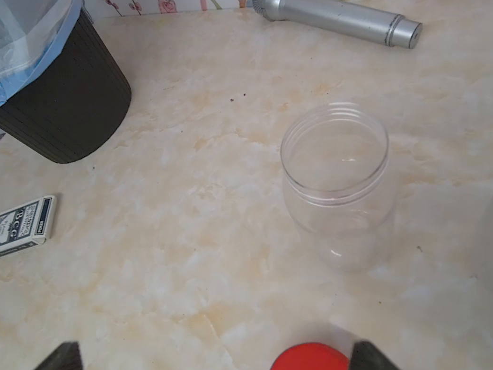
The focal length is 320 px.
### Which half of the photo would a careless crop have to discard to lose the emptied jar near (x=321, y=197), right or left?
right

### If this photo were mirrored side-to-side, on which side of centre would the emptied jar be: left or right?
left

